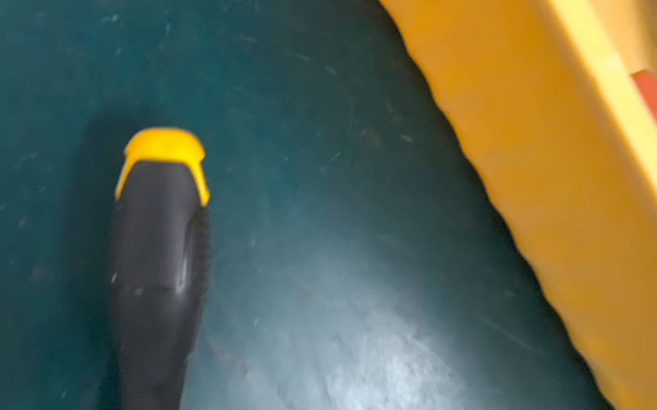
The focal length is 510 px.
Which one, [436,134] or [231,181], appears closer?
[231,181]

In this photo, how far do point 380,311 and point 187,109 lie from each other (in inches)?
3.13

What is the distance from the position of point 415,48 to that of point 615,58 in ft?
0.196

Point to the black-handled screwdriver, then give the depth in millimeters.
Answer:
(158, 316), 118 millimeters

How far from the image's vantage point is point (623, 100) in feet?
0.342

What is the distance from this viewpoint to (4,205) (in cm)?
12.4

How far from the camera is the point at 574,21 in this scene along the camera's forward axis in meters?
0.101

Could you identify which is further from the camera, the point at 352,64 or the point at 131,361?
the point at 352,64

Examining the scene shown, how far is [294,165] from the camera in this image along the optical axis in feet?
0.508

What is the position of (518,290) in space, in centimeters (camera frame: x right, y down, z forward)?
(5.3, 2.5, 17.9)

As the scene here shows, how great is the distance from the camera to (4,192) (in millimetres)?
124

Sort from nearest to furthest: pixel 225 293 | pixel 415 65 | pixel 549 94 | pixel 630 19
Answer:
pixel 549 94 → pixel 225 293 → pixel 415 65 → pixel 630 19

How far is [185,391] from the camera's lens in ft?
0.463

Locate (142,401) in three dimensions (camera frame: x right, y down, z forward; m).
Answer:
(-0.046, 0.046, 0.120)

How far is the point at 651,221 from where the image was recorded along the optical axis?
0.111m

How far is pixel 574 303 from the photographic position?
0.522 feet

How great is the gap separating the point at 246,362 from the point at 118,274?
0.049m
